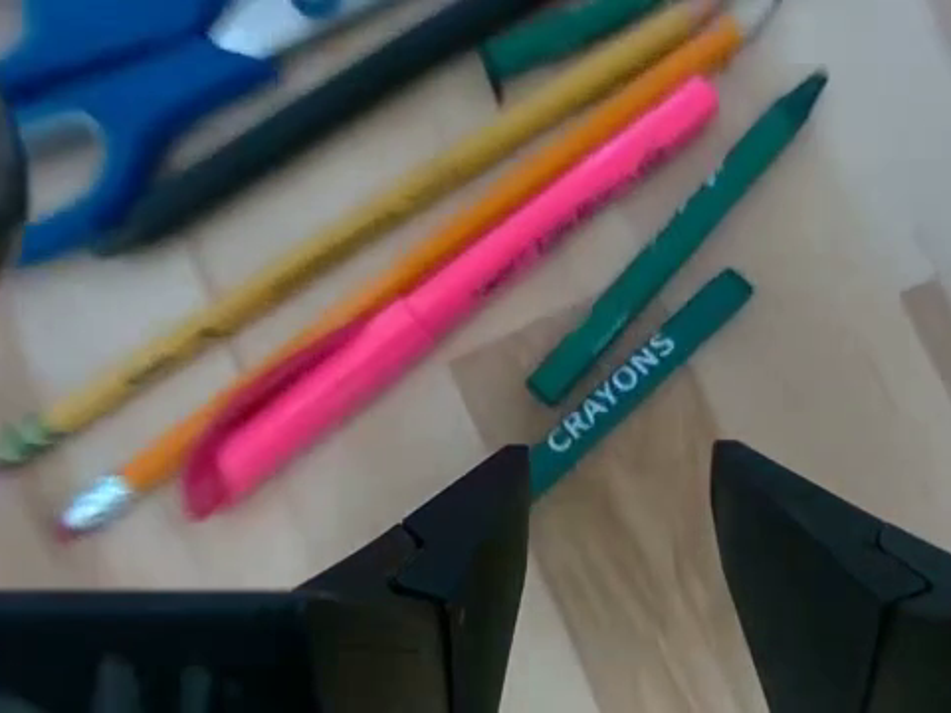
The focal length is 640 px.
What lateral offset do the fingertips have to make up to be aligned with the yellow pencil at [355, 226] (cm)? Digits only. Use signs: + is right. -5.5
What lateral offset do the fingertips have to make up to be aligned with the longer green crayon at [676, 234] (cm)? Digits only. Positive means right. +1.2
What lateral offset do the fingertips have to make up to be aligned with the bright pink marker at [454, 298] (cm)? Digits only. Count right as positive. -3.3
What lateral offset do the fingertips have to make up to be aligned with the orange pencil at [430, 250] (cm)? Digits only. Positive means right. -3.8
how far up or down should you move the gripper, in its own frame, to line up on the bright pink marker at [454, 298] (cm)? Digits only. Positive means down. -2.3
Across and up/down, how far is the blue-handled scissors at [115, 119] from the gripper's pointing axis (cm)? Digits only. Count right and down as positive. [-10.7, -5.8]
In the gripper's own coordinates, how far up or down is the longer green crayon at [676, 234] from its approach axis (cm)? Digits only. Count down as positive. -3.5
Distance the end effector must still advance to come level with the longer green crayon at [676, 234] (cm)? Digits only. 3.4
